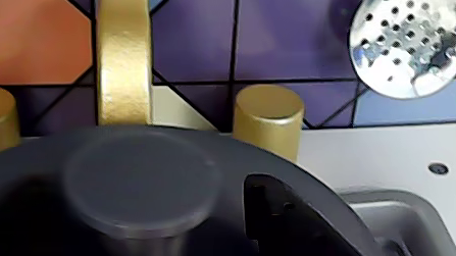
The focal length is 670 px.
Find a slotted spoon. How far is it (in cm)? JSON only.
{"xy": [410, 37], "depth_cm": 25.5}
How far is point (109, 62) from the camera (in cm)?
19.3
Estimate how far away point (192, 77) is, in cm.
27.9
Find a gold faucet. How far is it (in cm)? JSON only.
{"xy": [124, 56], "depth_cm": 19.3}
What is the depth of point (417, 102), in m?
0.294
